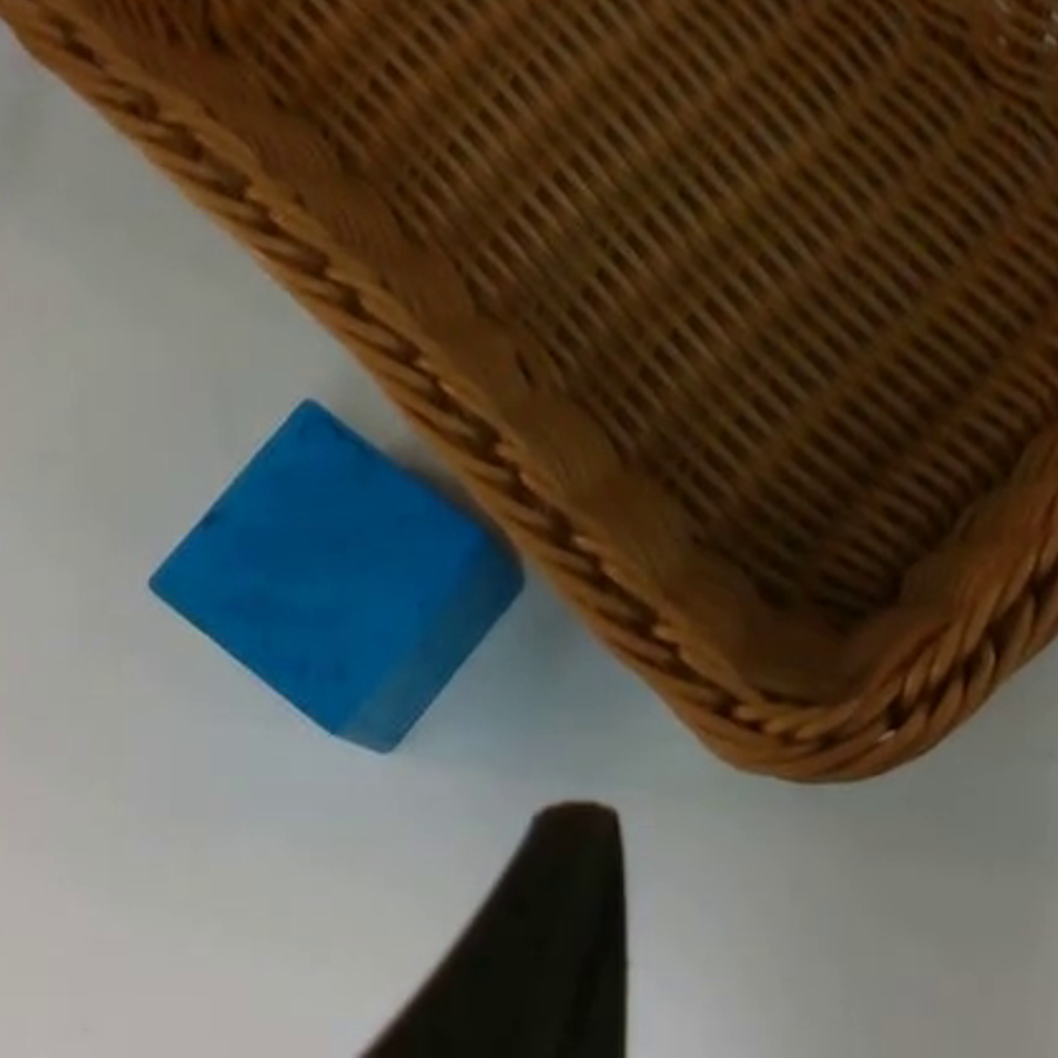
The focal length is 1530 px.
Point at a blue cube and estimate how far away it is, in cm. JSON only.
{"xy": [337, 574], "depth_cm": 30.3}
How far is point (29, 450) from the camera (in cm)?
36.3
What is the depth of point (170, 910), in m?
0.34
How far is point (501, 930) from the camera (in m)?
0.09
